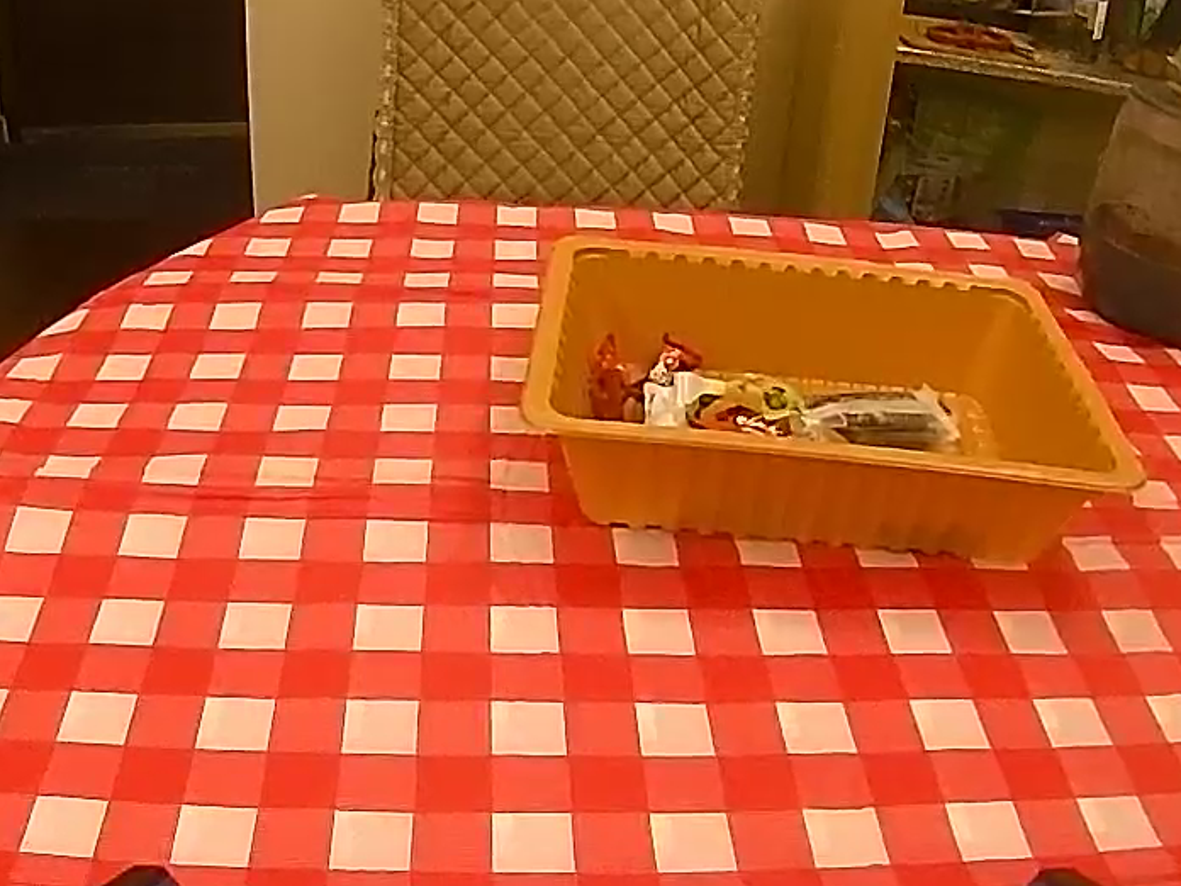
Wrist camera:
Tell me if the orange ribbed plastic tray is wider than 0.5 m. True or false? false
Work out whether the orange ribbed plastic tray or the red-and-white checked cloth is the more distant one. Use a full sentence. Depth comparison of the orange ribbed plastic tray and the red-and-white checked cloth: the farther is the orange ribbed plastic tray.
